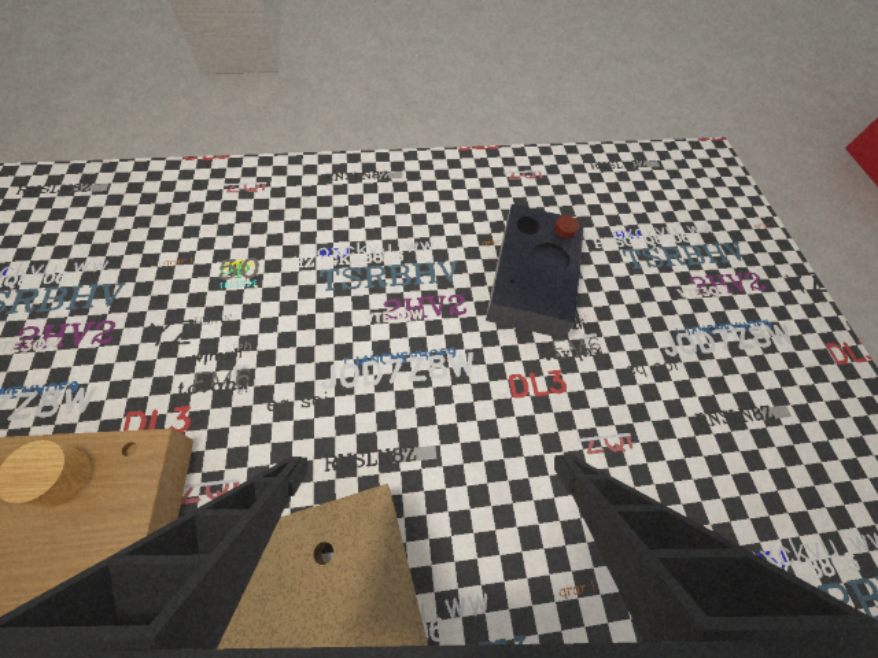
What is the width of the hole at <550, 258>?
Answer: ~3.6 cm
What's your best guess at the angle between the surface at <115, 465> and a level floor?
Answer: ~0 degrees
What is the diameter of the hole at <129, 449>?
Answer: ~0.9 cm
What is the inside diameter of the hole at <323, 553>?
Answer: ~1.3 cm
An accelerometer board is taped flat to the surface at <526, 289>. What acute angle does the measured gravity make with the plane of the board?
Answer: ~90 degrees
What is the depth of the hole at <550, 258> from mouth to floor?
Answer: ~0.6 cm
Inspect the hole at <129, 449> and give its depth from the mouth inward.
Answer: ~0.6 cm
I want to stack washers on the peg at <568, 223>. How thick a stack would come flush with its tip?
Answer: ~0.8 cm
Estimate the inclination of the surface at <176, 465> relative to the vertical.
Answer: ~0 degrees
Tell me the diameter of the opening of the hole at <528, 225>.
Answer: ~2.2 cm
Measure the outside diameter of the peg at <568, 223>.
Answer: ~2.1 cm
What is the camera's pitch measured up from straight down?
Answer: ~28 degrees
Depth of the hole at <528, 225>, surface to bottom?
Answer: ~1.3 cm
